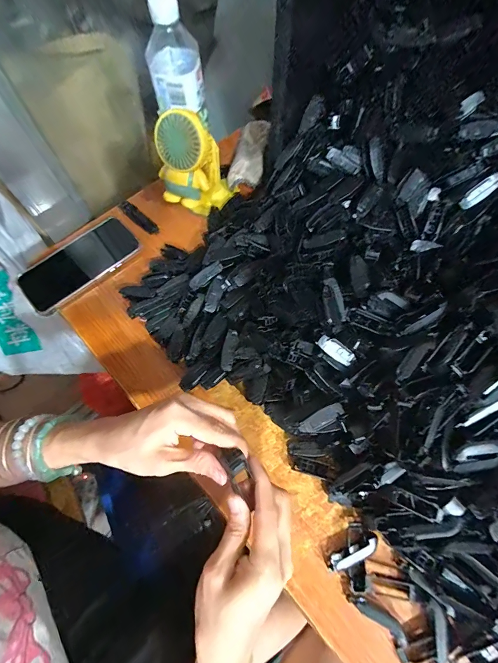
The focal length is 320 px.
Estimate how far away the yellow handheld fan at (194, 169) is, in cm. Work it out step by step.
Edges: (167, 109), (206, 217)
True size ≈ 15.5 cm
Size in the image = √((206 - 167)² + (217 - 109)²) = 115 px
Depth = focal length · true size / size in the image = 320 · 15.5 / 115 = 43.1 cm
